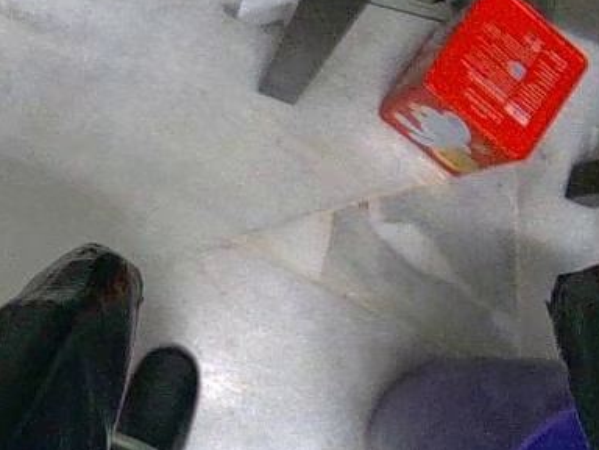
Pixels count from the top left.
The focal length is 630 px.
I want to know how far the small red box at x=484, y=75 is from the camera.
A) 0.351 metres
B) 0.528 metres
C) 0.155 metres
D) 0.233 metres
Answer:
B) 0.528 metres
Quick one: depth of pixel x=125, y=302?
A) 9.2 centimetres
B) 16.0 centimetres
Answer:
A) 9.2 centimetres
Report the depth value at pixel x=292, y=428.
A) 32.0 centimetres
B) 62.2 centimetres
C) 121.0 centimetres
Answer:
B) 62.2 centimetres
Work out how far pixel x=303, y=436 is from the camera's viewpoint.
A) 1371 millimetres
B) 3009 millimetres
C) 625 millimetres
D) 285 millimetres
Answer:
C) 625 millimetres
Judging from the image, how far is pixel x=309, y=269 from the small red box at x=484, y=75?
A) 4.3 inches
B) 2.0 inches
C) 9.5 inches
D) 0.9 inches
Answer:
C) 9.5 inches
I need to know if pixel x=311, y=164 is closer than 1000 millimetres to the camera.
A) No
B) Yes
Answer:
B) Yes
